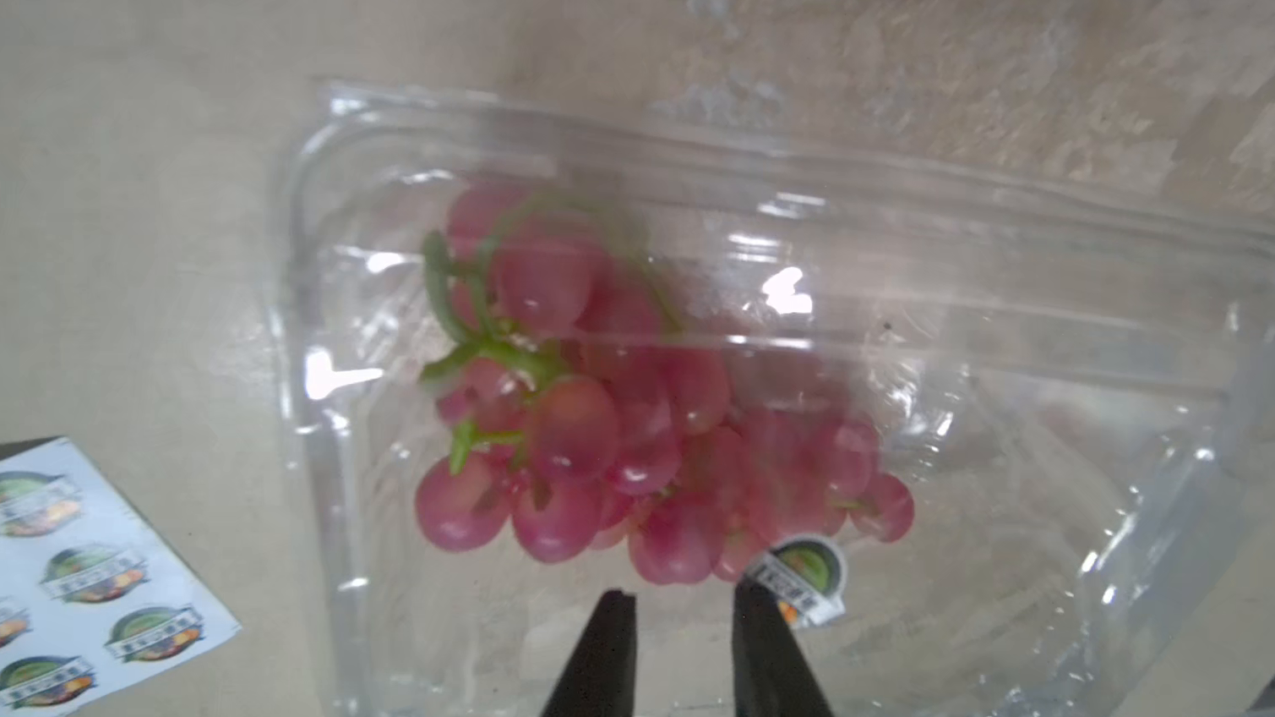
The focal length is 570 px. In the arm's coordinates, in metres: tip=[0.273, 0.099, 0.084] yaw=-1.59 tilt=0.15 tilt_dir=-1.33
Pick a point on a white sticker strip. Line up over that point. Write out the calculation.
White sticker strip: pixel (129, 561)
Spot straight below the gripper: (667, 480)
Error right in the picture ~ -0.151 m
Error up in the picture ~ -0.045 m
Picture right, in the arm's axes = (cos(yaw), sin(yaw)) = (cos(-1.59), sin(-1.59)) = (-0.019, -1.000)
Picture up, in the arm's axes = (-sin(yaw), cos(yaw)) = (1.000, -0.019)
Move = error right * picture right + error up * picture up = -0.151 * (-0.019, -1.000) + (-0.045) * (1.000, -0.019) = (-0.042, 0.152) m
Target = tip + move = (0.273, 0.099) + (-0.042, 0.152) = (0.231, 0.251) m
Distance to move = sqrt((-0.042)**2 + 0.152**2) = 0.158 m
Lined up to begin with (within 0.02 m)? 0.158 >= 0.02, so no
